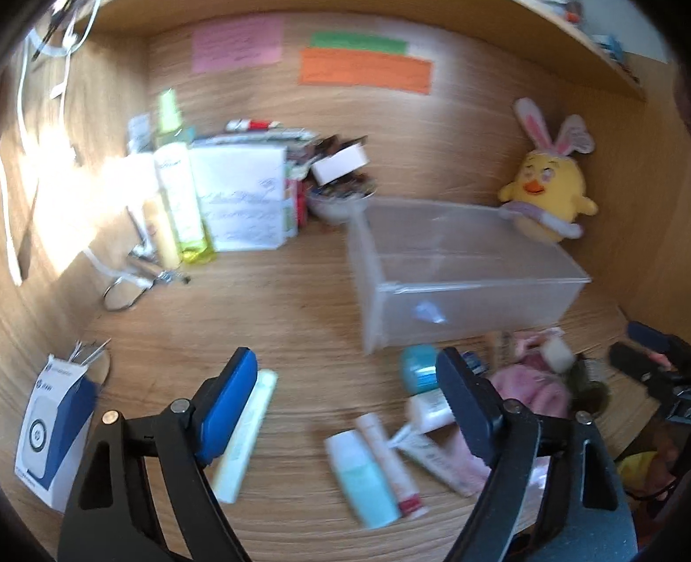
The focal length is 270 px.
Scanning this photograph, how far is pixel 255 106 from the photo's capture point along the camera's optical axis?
0.340 metres

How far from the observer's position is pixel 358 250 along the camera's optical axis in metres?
0.266

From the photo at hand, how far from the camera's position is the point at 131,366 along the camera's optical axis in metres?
0.189

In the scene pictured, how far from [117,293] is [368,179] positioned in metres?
0.388

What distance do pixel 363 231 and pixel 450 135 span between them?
1.045ft

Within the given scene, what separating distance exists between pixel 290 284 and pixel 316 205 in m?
0.135

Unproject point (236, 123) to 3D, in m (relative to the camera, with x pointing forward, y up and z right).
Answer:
(0.341, 0.240, -0.166)

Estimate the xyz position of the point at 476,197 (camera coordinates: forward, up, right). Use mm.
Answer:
(490, 169, 266)

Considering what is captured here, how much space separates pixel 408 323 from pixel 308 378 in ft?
0.300

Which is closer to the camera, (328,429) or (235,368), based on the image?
(235,368)

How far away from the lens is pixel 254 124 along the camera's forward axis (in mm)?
342

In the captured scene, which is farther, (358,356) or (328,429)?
(358,356)

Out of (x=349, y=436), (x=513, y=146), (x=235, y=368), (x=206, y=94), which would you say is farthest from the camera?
(x=513, y=146)

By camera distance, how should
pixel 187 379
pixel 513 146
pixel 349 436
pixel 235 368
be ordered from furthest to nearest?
pixel 513 146 → pixel 187 379 → pixel 349 436 → pixel 235 368

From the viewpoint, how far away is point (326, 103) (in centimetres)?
35.5

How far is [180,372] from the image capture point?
0.644ft

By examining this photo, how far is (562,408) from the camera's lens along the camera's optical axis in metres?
0.147

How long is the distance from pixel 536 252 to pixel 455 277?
0.418 ft

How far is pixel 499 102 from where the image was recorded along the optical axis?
361 mm

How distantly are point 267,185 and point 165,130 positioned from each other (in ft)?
0.437

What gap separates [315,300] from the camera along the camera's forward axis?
0.914 ft

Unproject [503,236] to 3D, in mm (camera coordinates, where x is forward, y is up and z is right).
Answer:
(356, 67, 238)

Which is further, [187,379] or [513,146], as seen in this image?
[513,146]
